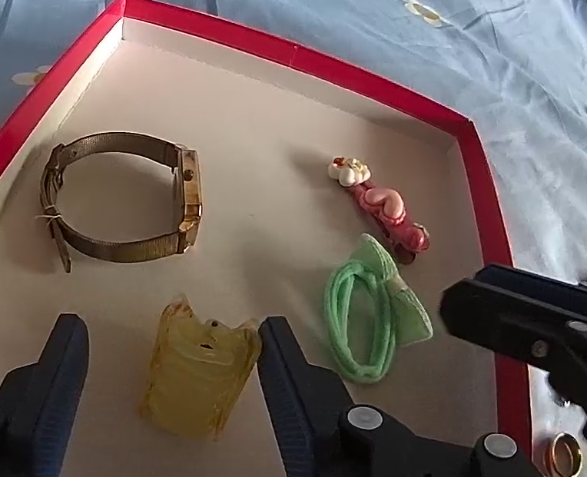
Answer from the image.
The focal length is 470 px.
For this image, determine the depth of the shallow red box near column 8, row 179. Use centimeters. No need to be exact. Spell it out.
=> Fifteen centimetres
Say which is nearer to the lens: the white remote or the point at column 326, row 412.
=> No white remote in this image
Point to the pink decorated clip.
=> column 383, row 202
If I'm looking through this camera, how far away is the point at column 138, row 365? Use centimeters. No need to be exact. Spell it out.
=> Fourteen centimetres
